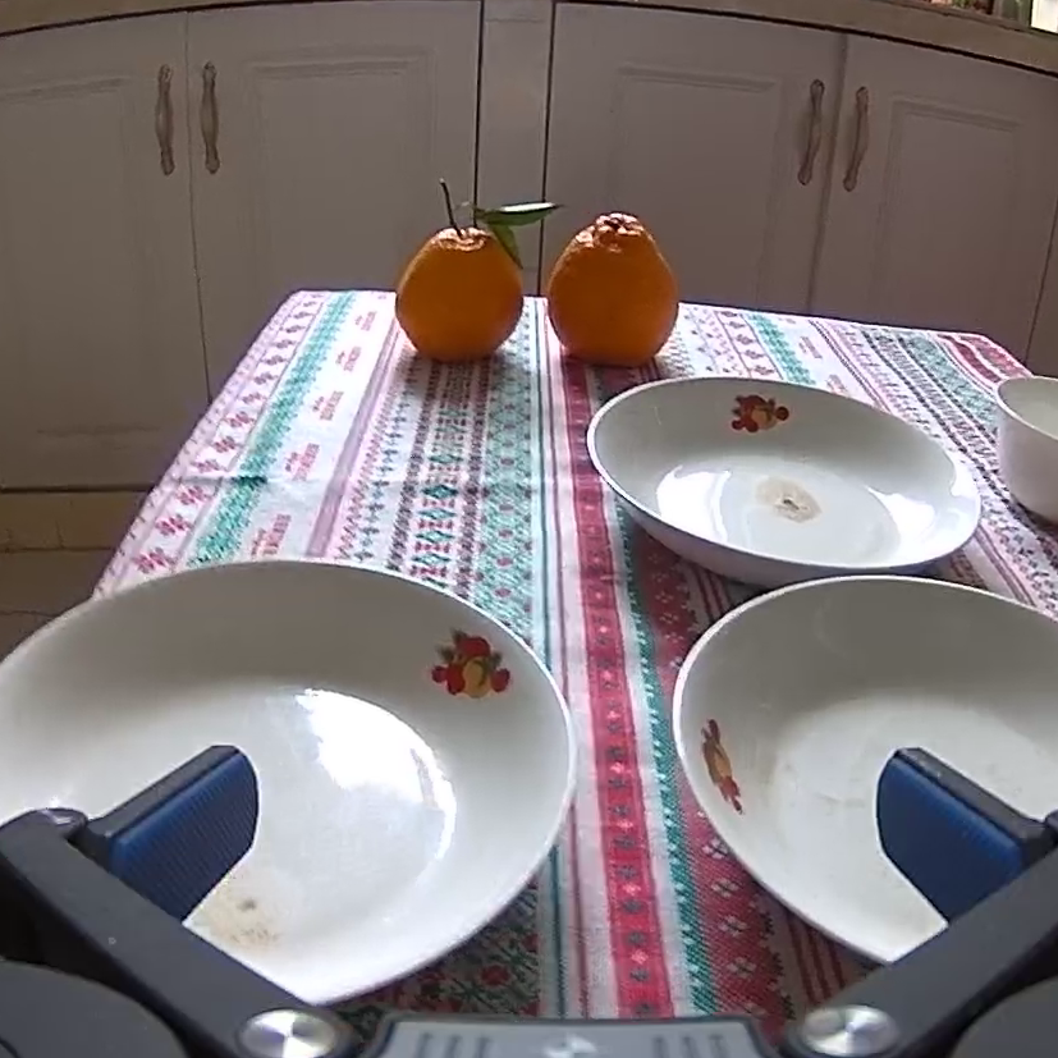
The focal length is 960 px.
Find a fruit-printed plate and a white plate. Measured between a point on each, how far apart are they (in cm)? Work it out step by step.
Fruit-printed plate: at (796, 701), depth ~ 31.2 cm
White plate: at (768, 482), depth ~ 46.7 cm
Offset in the image plane ~ 8.4 cm
Depth offset = 46.7 - 31.2 = 15.5 cm
Total distance = sqrt(offset in the image plane**2 + depth offset**2) = sqrt(8.4**2 + 15.5**2) = 17.6 cm
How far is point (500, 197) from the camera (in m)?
1.164
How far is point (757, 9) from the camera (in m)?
1.035
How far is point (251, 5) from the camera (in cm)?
99.2
